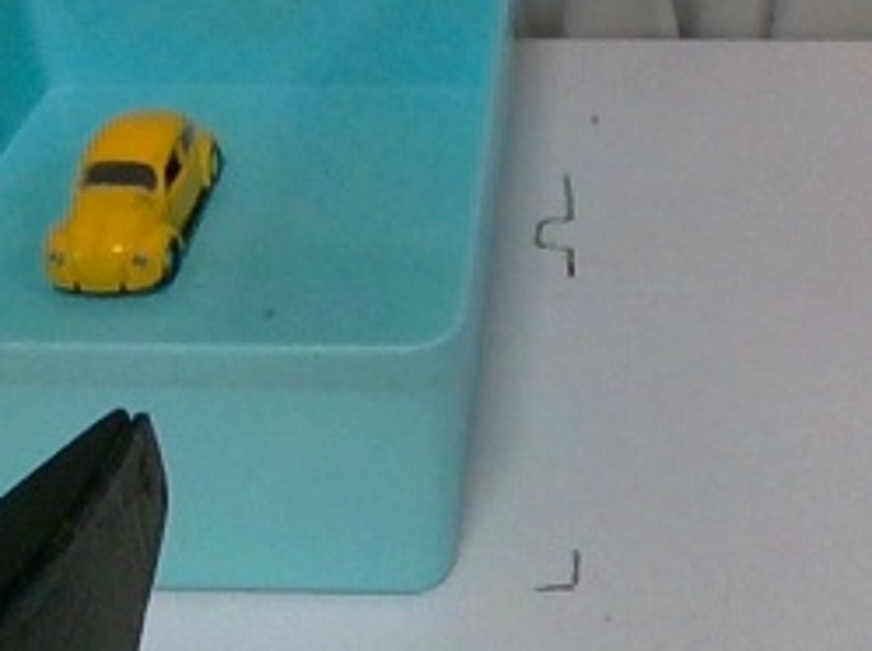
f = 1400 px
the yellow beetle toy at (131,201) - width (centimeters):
4.6
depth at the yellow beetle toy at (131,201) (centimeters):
51.6
